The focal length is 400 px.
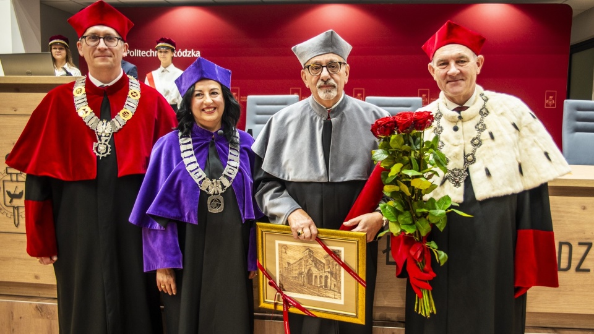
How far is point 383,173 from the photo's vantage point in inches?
52.2

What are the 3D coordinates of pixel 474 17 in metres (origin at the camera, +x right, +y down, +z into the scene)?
(2.86, -2.42, 6.39)

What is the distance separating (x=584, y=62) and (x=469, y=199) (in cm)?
781

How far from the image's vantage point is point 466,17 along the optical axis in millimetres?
6395

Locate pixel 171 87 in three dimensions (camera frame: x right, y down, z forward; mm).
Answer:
(-1606, -1019, 5090)

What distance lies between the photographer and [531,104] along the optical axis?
643cm

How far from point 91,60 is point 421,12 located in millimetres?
5890

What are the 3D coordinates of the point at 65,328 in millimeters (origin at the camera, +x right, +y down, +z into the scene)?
(-1049, 734, 1802)

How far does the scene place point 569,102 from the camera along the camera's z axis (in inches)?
133

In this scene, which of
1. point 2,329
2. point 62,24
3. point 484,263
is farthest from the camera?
point 62,24

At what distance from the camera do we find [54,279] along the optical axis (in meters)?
2.19

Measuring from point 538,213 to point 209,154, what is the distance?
1.27 metres

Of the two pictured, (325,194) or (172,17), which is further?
(172,17)

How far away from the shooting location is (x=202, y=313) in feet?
5.20

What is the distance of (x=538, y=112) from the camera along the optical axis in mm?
6438

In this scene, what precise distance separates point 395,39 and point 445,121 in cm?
548

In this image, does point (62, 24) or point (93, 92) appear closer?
point (93, 92)

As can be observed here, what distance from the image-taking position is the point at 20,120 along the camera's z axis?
2.14 m

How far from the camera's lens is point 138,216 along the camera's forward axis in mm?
1558

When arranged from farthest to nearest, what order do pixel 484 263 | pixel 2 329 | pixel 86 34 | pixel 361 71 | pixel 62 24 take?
1. pixel 62 24
2. pixel 361 71
3. pixel 2 329
4. pixel 86 34
5. pixel 484 263

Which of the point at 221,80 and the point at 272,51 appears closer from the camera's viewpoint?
the point at 221,80

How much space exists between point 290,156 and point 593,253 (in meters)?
1.48

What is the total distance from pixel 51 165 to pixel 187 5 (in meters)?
6.01
